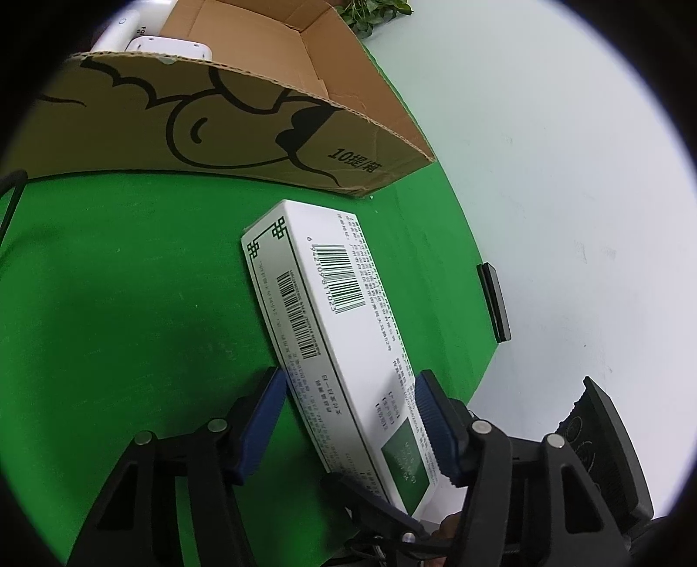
1. How far does the camera sit from the small black slab seen at (494, 300)? Report lengths in cm.
51.7 cm.
2. is pixel (165, 442) further away than 3 cm from cam
True or false?
True.
3. Does the camera see pixel (517, 383) from a shorter distance than pixel (212, 406)? True or false?
False.
4. If I'm looking through this camera, how far away is pixel (467, 458)? Report lengths in cm.
6.5 cm.
